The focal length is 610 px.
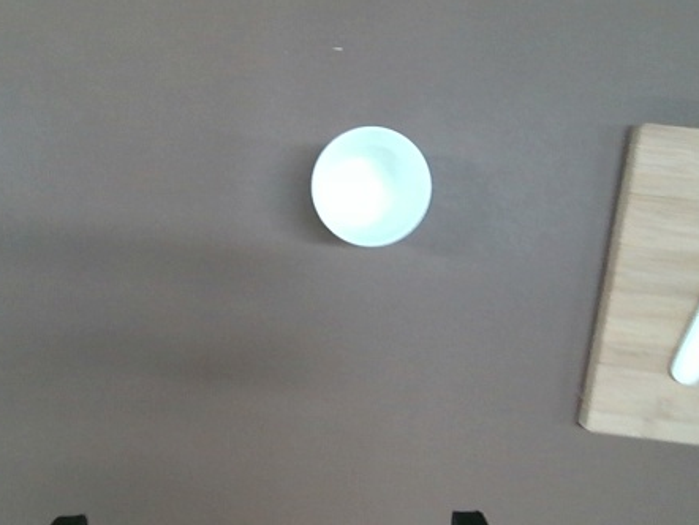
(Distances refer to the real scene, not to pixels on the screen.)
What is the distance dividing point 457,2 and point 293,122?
0.151m

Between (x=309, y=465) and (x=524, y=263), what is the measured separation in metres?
0.239

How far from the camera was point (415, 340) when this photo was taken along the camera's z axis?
1.613 ft

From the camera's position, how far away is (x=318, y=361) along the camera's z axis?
1.611 feet

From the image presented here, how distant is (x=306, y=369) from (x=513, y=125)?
0.248 meters

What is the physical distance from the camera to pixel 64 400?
1.604 feet

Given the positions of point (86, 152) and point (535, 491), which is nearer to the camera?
point (86, 152)

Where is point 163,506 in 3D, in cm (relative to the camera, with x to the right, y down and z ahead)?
(-15.8, 20.7, 49.8)

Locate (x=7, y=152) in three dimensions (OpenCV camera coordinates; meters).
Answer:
(-0.271, -0.087, 0.472)

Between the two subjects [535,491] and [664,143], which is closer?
[664,143]

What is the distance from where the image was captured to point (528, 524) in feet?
1.659

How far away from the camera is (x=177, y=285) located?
484 millimetres

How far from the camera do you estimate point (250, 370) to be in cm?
49.0

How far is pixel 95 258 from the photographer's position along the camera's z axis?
48.0cm

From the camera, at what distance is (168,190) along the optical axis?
47.7 centimetres

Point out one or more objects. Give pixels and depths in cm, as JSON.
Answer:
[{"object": "cup", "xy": [370, 185], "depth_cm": 46.1}]

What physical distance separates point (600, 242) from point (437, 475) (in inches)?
8.92
